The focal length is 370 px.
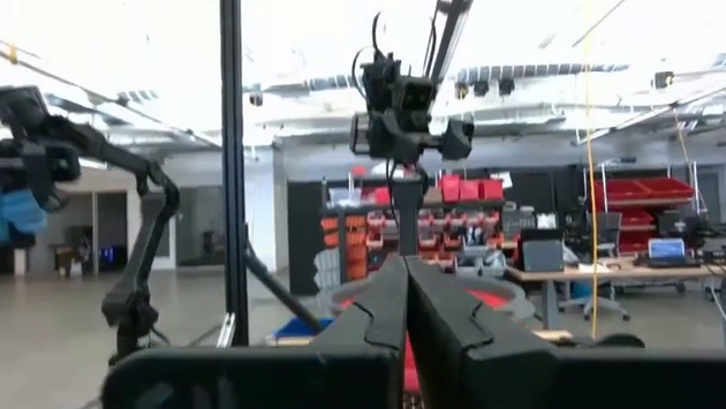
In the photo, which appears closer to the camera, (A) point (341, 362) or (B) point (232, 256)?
(A) point (341, 362)

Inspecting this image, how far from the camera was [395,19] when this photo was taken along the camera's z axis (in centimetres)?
347.4

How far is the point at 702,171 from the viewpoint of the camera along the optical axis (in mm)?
4729

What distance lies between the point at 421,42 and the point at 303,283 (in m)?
3.147

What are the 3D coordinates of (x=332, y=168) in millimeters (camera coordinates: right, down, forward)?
(-420, -490, 5148)

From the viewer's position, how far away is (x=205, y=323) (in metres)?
3.777

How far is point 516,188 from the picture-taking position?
497.7 centimetres

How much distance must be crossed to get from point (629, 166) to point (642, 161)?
235mm

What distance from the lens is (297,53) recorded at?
4.057 meters

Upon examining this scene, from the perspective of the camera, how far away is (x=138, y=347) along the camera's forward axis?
80.7cm

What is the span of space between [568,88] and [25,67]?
19.987ft

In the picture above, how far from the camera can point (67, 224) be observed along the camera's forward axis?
497.6cm

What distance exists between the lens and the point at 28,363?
2986 millimetres

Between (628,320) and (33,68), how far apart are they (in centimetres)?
649.9

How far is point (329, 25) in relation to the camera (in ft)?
11.923

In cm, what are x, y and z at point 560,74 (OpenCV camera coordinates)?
(236.4, -155.7, 442.5)

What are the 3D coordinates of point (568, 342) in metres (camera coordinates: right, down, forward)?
(0.446, 0.300, 0.797)

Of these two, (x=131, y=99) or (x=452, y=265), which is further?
(x=131, y=99)

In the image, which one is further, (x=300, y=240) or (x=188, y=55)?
(x=300, y=240)

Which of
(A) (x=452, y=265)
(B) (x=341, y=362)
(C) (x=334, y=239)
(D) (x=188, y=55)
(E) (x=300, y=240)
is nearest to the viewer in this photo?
(B) (x=341, y=362)

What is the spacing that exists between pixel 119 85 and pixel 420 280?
17.588 feet

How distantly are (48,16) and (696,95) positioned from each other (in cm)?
727.0

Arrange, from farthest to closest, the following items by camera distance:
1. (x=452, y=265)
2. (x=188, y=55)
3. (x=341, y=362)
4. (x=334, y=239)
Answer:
(x=188, y=55), (x=334, y=239), (x=452, y=265), (x=341, y=362)
